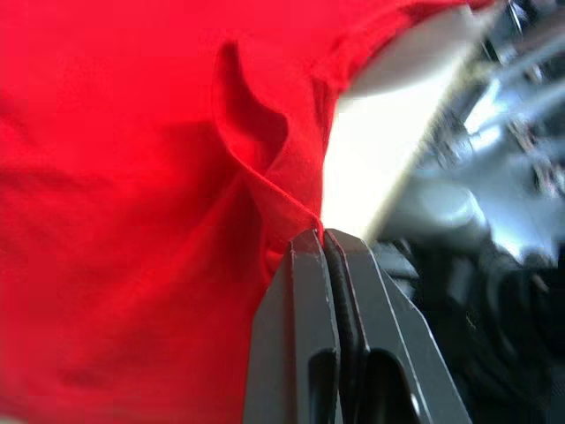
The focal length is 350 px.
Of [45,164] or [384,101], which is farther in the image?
[384,101]

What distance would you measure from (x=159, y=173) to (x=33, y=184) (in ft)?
0.17

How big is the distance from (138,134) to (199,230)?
0.06 meters

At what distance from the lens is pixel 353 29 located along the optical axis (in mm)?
190

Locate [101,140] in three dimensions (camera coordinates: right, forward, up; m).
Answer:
(-0.080, 0.152, 0.031)

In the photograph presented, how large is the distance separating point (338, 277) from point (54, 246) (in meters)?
0.12

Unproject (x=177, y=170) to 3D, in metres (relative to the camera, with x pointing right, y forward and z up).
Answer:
(-0.046, 0.151, 0.018)

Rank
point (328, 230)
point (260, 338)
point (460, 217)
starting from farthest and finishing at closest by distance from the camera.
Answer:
point (460, 217), point (328, 230), point (260, 338)

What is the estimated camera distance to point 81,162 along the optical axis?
14.6 centimetres

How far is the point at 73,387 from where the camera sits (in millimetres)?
125

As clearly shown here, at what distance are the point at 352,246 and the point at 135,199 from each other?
0.10 m

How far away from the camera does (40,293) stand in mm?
134

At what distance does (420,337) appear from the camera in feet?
0.20

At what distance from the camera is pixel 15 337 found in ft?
0.42

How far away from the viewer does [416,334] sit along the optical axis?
61 mm

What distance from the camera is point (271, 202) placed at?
9.6 centimetres

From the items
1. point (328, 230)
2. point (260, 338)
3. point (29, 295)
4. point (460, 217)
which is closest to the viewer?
point (260, 338)

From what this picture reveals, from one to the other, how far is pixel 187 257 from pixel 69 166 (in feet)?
0.21

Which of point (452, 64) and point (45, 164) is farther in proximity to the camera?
point (452, 64)

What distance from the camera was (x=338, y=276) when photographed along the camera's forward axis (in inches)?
2.83

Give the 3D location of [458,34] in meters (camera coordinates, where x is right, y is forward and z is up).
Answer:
(0.123, 0.240, 0.123)

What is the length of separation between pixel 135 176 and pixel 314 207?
0.09m

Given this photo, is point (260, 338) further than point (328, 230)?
No
